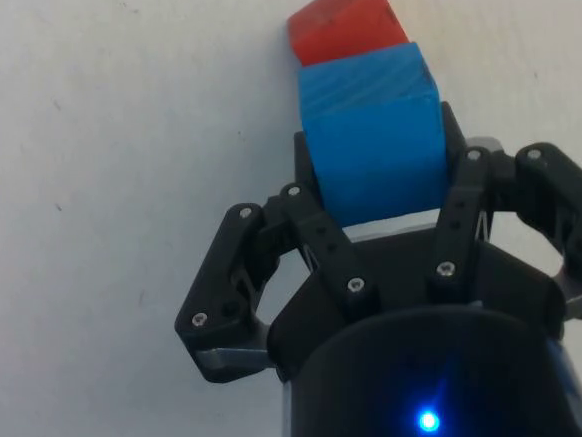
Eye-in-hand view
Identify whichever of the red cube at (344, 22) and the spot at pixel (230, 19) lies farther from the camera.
the spot at pixel (230, 19)
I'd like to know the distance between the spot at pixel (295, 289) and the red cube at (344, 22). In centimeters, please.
20.5 cm
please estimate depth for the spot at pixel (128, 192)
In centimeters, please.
38.6 cm
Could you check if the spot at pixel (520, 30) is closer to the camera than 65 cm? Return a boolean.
true
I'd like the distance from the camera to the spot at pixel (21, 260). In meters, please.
0.410 m
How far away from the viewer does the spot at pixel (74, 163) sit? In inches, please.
14.7 in
